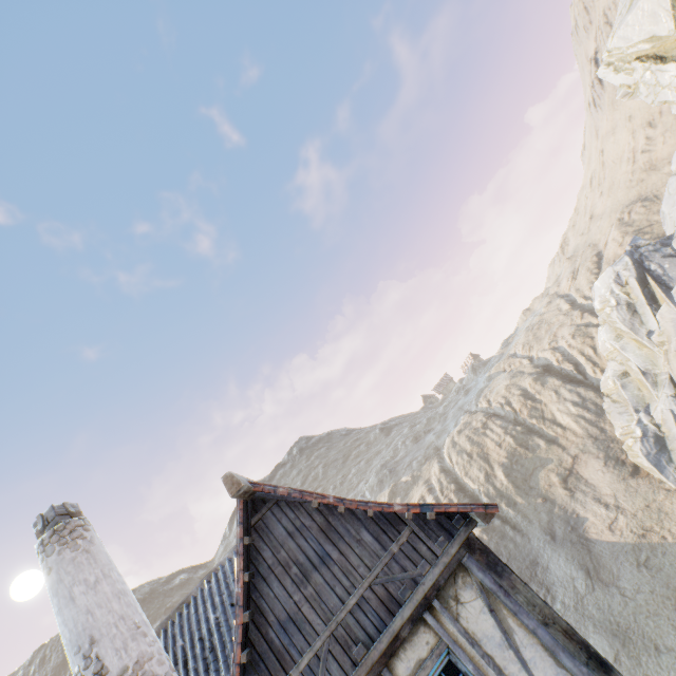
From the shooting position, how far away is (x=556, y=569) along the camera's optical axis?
23031mm

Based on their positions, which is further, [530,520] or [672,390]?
[530,520]

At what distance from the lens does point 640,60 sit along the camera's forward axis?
21.4 meters

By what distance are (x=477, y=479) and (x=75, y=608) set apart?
3797 centimetres

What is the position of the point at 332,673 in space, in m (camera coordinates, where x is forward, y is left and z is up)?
(4.43, 0.08, -4.40)

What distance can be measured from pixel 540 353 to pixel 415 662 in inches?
1821

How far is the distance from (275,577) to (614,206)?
59107 millimetres

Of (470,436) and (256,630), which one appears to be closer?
(256,630)

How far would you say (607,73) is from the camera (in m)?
24.1

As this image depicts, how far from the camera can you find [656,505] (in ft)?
67.7

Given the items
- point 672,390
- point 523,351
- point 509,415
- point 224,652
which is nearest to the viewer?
point 224,652

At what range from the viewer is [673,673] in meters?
14.9

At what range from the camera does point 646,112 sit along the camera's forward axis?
42.7 metres

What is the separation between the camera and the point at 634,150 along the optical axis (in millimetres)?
44000

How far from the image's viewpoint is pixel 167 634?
6.99 meters

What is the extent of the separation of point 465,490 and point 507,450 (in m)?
6.56

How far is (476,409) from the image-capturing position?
51.4m

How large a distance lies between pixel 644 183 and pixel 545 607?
52.9 metres

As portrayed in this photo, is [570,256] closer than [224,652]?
No

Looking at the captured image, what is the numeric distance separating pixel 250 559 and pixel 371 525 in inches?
75.0

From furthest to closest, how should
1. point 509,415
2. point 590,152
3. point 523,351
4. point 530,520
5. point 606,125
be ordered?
point 590,152
point 606,125
point 523,351
point 509,415
point 530,520

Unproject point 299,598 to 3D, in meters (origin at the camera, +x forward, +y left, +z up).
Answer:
(4.86, 0.55, -3.74)

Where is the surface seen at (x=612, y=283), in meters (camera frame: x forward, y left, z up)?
(26.61, -21.58, 4.28)
